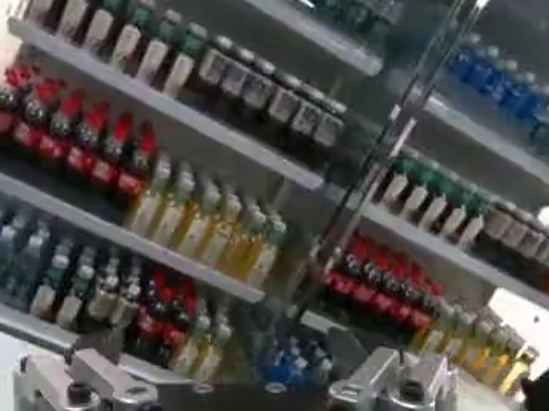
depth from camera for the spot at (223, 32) roughly 1.52 m
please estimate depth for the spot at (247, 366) roughly 1.38 m
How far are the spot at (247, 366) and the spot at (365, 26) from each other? roughly 0.98 m
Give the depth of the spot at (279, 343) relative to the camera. roughly 1.36 m
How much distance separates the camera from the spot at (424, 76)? roughly 1.30 m
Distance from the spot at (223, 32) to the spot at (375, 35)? roughly 0.44 m
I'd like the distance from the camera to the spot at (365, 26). roughly 1.41 m
